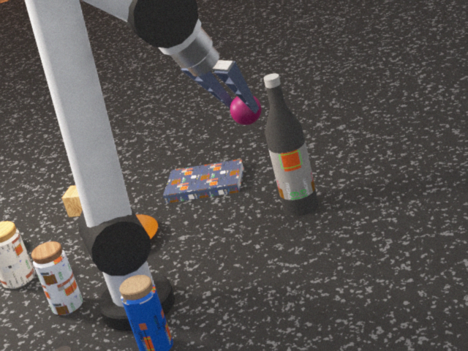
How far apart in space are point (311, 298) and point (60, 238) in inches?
26.55

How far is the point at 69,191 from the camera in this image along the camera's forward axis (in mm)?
2115

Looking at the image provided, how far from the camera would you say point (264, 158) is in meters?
2.153

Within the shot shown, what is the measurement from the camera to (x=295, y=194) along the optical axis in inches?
73.27

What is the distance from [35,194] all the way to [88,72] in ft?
2.795

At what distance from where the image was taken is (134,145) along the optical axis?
239.3 centimetres

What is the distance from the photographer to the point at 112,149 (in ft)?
5.123

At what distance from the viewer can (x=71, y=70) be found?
1467 mm

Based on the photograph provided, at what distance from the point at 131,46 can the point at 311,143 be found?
45.76 inches

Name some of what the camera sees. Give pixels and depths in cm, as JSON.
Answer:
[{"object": "ball", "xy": [243, 112], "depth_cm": 162.3}, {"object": "bottle", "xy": [289, 153], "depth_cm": 181.8}]

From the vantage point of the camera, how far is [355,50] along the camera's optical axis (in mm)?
2620

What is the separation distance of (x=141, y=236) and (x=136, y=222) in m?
0.027

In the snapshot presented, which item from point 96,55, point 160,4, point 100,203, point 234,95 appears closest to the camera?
point 160,4

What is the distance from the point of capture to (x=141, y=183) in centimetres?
218.5

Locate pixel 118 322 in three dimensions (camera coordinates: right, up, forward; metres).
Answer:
(-0.212, -0.268, 1.661)

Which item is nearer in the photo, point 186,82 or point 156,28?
point 156,28

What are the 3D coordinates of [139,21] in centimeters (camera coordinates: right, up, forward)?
(-14.9, 24.2, 142.7)

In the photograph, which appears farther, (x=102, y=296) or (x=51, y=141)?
(x=51, y=141)
